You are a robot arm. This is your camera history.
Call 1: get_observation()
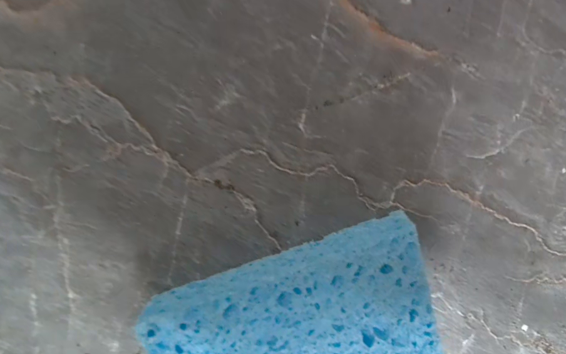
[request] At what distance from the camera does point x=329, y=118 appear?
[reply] approx. 11.7 centimetres
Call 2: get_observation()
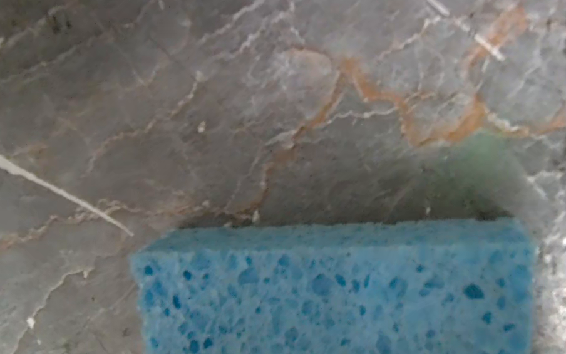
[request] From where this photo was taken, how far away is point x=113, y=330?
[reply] approx. 11.1 centimetres
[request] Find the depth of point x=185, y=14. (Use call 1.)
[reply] approx. 11.2 centimetres
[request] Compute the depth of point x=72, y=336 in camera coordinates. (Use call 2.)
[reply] approx. 11.5 centimetres
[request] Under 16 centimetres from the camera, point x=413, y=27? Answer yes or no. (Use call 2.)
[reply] yes
